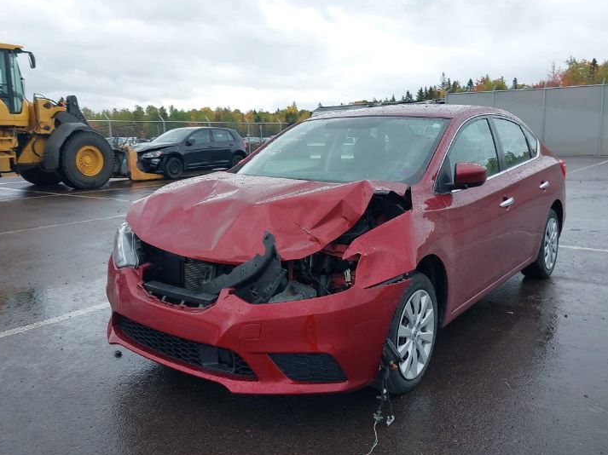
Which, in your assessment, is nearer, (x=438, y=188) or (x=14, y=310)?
(x=438, y=188)

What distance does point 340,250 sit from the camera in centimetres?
303

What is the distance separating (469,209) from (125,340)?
236cm

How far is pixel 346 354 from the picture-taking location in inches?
111

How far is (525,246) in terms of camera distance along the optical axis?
15.9 feet

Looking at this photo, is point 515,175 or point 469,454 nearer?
point 469,454

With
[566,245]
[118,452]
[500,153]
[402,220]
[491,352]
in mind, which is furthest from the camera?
[566,245]

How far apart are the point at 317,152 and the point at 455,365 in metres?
1.86

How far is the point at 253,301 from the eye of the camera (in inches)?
110

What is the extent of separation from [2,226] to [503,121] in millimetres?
7602

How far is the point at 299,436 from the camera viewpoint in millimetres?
2841

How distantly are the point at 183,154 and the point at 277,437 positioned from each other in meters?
14.4

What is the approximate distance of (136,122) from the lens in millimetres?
28128

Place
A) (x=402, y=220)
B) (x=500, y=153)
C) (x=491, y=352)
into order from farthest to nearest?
(x=500, y=153), (x=491, y=352), (x=402, y=220)

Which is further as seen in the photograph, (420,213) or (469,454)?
(420,213)

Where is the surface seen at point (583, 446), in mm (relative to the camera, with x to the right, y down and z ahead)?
(1365, 1068, 2767)

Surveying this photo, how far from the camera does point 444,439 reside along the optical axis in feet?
9.27

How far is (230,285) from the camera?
9.36 feet

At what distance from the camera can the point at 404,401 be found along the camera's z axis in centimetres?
319

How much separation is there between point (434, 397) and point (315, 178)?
1649 mm

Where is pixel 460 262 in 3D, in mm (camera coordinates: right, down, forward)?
(1014, 230, 3677)

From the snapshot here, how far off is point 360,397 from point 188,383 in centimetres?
103

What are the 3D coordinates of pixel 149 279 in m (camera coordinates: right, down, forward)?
(-0.90, 0.30, 3.25)
